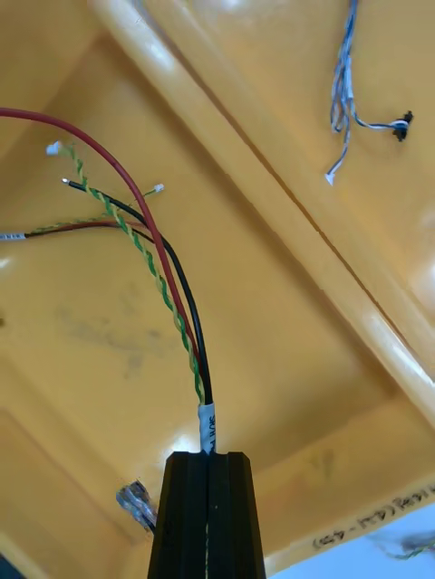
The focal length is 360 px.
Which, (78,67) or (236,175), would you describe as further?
(78,67)

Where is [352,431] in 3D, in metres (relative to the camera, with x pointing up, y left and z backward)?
(-0.100, -0.100, -0.249)

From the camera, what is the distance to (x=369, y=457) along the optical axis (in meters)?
0.223

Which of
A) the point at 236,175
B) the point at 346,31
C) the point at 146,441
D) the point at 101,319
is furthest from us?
the point at 146,441

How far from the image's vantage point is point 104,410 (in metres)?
0.285

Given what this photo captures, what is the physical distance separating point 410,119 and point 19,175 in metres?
0.248

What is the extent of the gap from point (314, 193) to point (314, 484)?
0.632 ft

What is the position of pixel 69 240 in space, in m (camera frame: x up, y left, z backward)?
(0.035, 0.099, -0.251)

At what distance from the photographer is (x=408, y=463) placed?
202 mm

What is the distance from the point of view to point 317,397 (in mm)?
254

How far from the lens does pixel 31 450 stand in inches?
11.88

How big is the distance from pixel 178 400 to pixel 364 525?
14.2cm

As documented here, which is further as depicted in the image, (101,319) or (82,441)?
(82,441)

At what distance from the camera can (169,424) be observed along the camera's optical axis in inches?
11.01

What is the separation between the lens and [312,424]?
261 millimetres

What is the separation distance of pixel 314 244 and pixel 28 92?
0.626 feet

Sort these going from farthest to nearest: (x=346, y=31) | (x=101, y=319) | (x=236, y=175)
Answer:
(x=101, y=319), (x=346, y=31), (x=236, y=175)

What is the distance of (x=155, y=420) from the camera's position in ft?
0.920

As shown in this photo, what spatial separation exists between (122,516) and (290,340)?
223mm

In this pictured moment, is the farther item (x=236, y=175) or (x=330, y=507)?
(x=330, y=507)

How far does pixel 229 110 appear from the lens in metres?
0.155

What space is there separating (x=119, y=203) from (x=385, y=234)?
0.170m

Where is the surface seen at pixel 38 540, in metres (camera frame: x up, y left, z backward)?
(-0.191, 0.130, -0.268)
